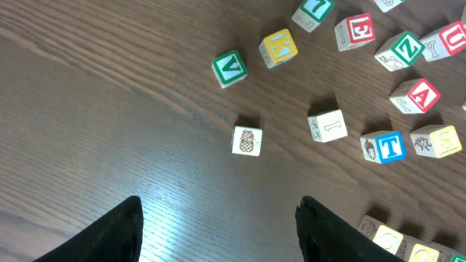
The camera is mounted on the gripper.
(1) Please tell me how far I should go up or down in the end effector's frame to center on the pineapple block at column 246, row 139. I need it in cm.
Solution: 6.7 cm down
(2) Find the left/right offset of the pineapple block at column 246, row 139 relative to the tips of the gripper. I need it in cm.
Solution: 3.1 cm right
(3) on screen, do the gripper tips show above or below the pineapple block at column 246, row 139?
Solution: below
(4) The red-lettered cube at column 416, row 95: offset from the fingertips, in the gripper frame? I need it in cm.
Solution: 22.2 cm right / 2.5 cm down / 19.5 cm forward
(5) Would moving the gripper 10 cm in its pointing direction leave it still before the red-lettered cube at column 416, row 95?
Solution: yes
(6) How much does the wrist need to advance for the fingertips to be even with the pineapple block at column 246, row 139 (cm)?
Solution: 16.8 cm
